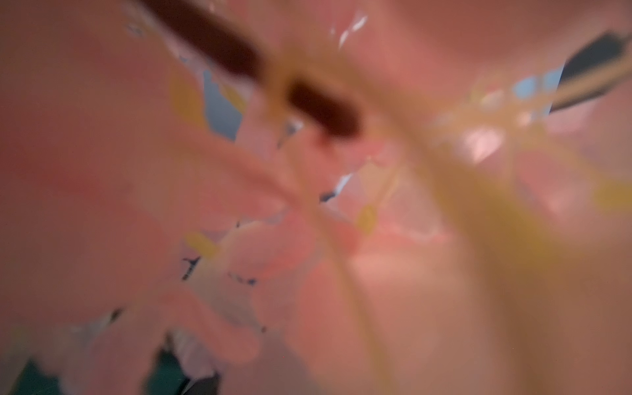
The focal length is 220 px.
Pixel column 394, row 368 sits 7.1 cm from the camera.
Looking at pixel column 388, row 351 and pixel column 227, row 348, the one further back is pixel column 388, row 351.
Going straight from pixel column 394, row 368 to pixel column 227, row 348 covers 6.0 cm.
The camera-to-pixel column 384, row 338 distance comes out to 25.5 cm.
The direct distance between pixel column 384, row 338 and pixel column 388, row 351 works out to 9.2 cm.
